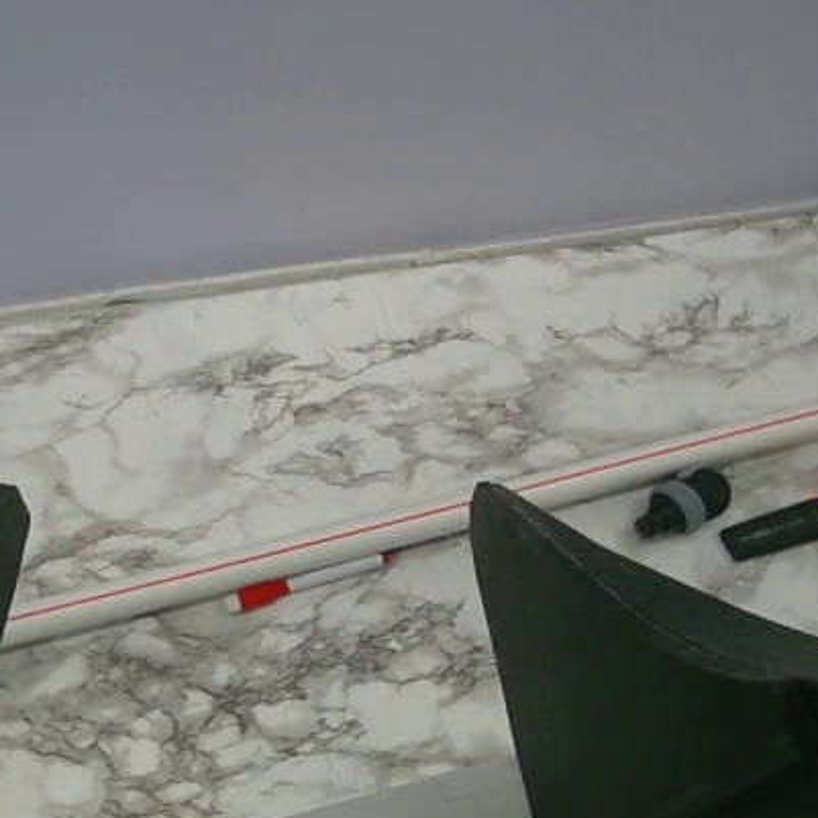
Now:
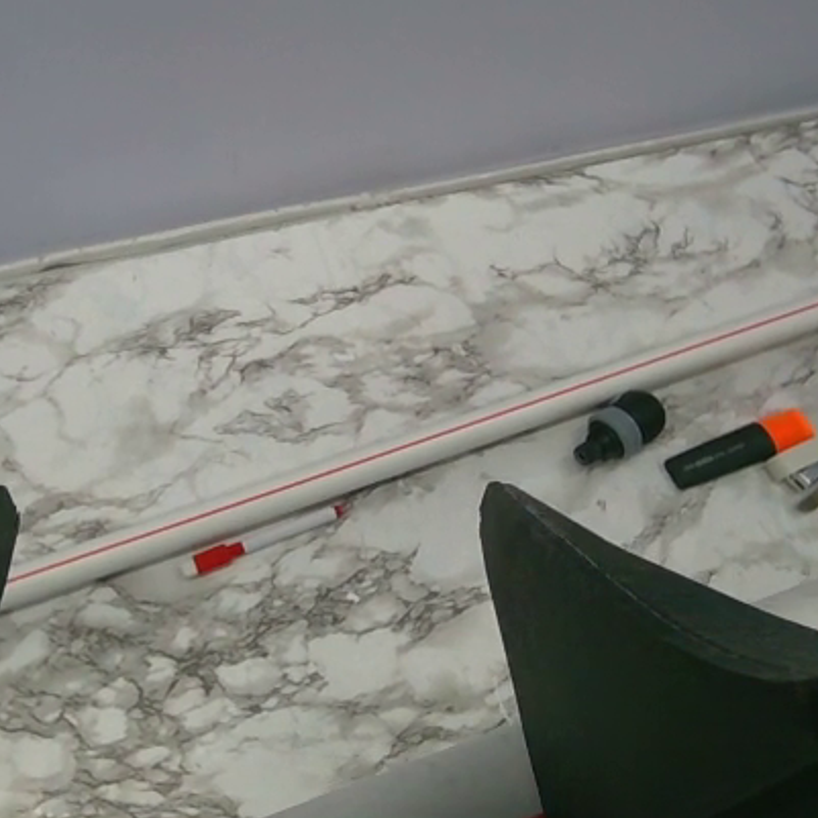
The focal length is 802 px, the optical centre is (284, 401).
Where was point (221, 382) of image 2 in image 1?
[275, 423]
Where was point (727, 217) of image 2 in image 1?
[788, 293]
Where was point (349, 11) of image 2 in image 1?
[425, 72]
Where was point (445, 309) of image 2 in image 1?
[501, 365]
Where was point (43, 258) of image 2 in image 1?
[110, 292]
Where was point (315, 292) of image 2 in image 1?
[372, 342]
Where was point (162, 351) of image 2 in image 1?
[218, 389]
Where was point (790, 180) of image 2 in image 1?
out of view
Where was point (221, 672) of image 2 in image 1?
[258, 711]
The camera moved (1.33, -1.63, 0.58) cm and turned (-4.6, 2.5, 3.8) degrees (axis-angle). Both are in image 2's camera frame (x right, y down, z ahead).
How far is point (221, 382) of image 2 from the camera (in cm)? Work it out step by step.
In image 1: (275, 423)
Lens distortion: small
Corrected for the turn = (275, 423) rotated by (4.6, -2.5, -3.8) degrees = (239, 360)
Parallax in y = 360 - 382 = -22 px
Pixels from centre = 360 - 401 = -41 px
Depth = (focal length · move down - pixels from centre · move ahead) / parallax = (802 · (-1.63) - (-41) · 0.58) / (-22) = (-1307.26 - (-23.78)) / (-22) = -1283.48 / (-22) = 58.3 cm
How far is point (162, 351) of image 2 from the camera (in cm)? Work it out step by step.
In image 1: (218, 389)
Lens distortion: small
Corrected for the turn = (218, 389) rotated by (4.6, -2.5, -3.8) degrees = (179, 330)
Parallax in y = 330 - 351 = -21 px
Pixels from centre = 330 - 401 = -71 px
Depth = (focal length · move down - pixels from centre · move ahead) / parallax = (802 · (-1.63) - (-71) · 0.58) / (-21) = (-1307.26 - (-41.18)) / (-21) = -1266.08 / (-21) = 60.3 cm
